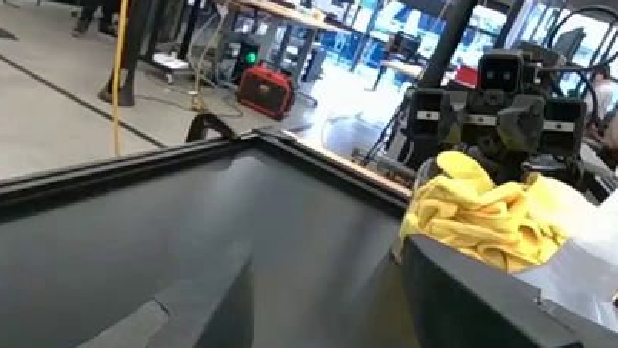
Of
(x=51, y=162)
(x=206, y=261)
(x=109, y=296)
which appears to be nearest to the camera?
(x=109, y=296)

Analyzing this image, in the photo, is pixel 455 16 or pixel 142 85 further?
pixel 142 85

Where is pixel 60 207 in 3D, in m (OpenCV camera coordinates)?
(-0.229, 0.030, 0.445)

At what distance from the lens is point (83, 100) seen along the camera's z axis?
313.7cm

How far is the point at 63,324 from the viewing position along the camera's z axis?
32.0cm

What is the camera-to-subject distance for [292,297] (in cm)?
45.2

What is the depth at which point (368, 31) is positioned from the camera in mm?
5345

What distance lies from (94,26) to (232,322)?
19.142 ft

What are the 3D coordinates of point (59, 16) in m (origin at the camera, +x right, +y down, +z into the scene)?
(-2.651, -1.669, 5.125)

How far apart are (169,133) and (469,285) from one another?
326.7cm

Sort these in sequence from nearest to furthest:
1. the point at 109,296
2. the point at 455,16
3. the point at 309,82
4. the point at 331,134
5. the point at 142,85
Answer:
the point at 109,296, the point at 455,16, the point at 142,85, the point at 331,134, the point at 309,82

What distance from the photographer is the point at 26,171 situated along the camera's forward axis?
2098mm

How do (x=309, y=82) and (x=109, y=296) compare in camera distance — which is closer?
(x=109, y=296)

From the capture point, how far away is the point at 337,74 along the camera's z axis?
5.45m

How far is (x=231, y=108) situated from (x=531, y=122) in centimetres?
386.8

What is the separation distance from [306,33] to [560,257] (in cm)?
490.1

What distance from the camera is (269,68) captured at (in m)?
4.81

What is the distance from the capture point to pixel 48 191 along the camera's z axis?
0.45 metres

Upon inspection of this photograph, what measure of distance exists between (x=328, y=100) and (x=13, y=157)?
357.5 centimetres

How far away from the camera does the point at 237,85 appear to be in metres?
4.95

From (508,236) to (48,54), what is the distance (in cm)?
404.3

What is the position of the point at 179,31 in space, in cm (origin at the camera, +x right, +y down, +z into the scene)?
(-125.5, -136.6, 473.2)

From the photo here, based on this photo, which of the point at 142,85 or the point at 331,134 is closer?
the point at 142,85
